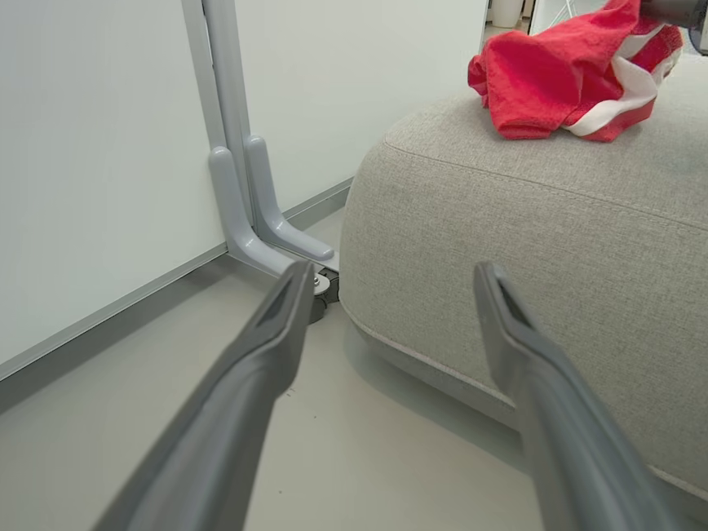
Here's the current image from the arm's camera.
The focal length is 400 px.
distance from pixel (x=437, y=343) to pixel (x=342, y=497) (centimetres): 19
pixel (x=437, y=343) camera depth (centimetres): 40
pixel (x=34, y=198) depth (centimetres): 43
pixel (x=130, y=83) / pixel (x=270, y=61) distance (centimetres): 22
farther from viewpoint pixel (x=342, y=497) vs pixel (x=270, y=61): pixel (x=270, y=61)
pixel (x=387, y=355) distance to camera (centimetres): 48
distance pixel (x=387, y=355) to pixel (x=457, y=382) (centimetres): 9
camera-to-pixel (x=130, y=83) distance (centimetres): 47
